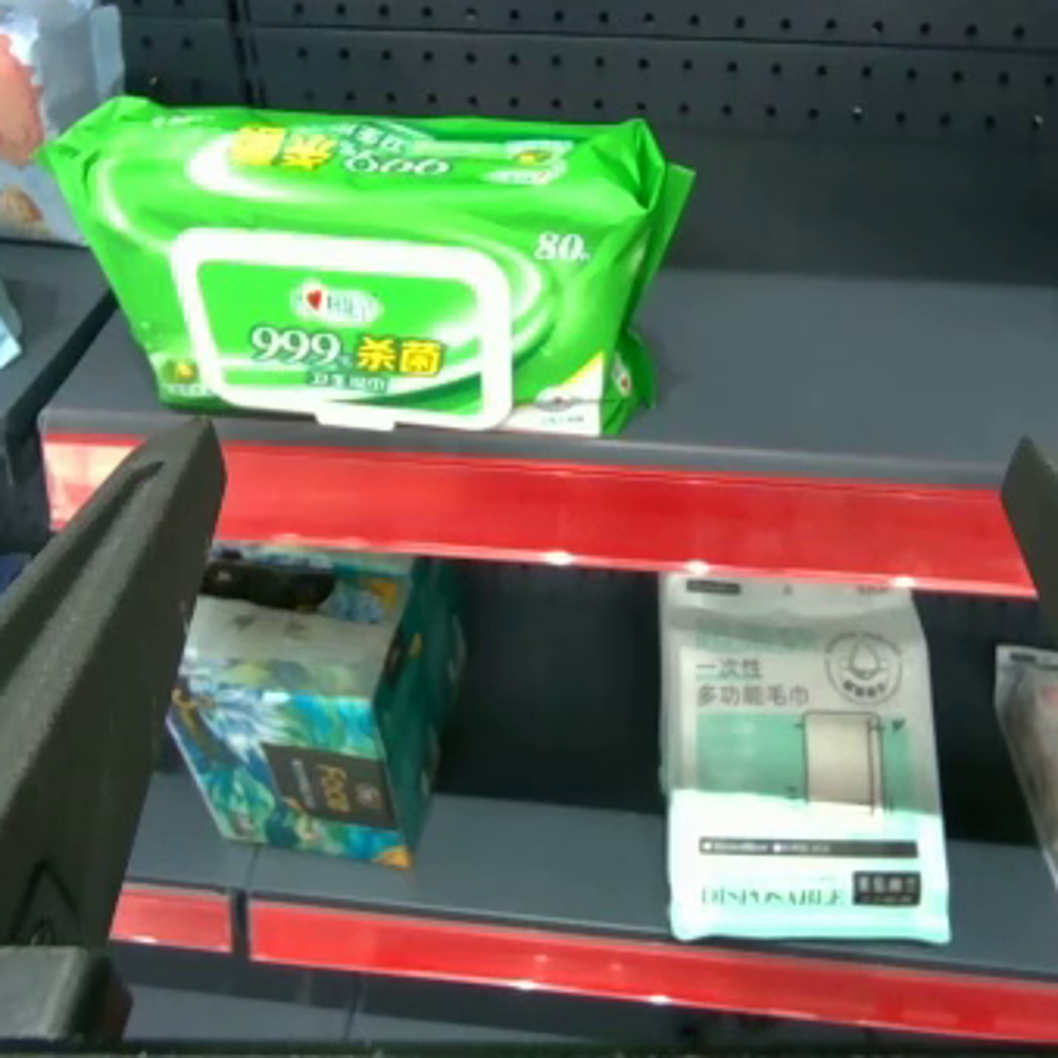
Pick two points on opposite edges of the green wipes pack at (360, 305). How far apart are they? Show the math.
Physical size ≈ 10.4 cm
Edges: (355, 421), (369, 116)
Size in the image = √((369 − 355)² + (421 − 116)²) = 305 px
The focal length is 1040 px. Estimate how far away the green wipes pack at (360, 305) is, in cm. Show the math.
Distance = focal length × physical size ÷ size in the image = 1040 × 10.4 ÷ 305 = 35.5 cm
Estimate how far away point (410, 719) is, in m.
0.63
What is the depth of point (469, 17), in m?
0.56
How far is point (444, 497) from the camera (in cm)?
38.2
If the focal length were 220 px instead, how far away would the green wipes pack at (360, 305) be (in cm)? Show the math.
Distance = focal length × physical size ÷ size in the image = 220 × 10.4 ÷ 305 = 7.5 cm
